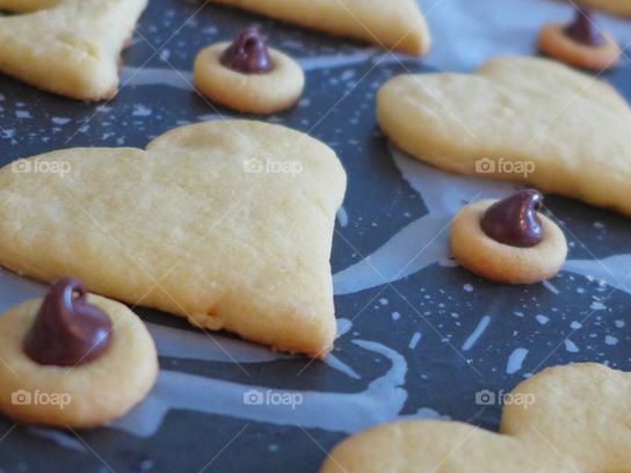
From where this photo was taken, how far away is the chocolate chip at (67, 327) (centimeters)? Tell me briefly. 23.4 centimetres, roughly.
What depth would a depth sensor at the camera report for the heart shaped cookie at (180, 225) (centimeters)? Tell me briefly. Estimated at 26.3 centimetres.
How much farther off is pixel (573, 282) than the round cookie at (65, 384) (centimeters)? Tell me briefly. 5.4 centimetres.
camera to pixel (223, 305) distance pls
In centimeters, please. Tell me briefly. 25.3 centimetres, roughly.
